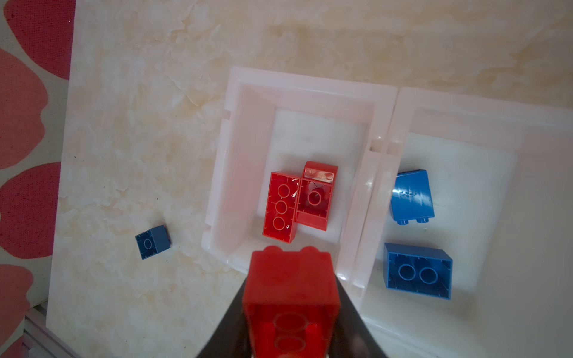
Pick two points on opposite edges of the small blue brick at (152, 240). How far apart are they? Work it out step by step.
Real size: about 3.1 cm
Edge pixels: (148, 230), (157, 253)
Size in pixels = sqrt((157 - 148)^2 + (253 - 230)^2) = 25 px
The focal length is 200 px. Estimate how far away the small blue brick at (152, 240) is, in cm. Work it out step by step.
Depth = focal length * real size / size in pixels = 200 * 3.1 / 25 = 24.8 cm
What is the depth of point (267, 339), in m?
0.070
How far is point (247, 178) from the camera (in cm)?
19.9
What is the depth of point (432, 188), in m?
0.182
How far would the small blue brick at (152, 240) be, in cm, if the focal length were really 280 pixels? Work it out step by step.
Depth = focal length * real size / size in pixels = 280 * 3.1 / 25 = 34.7 cm
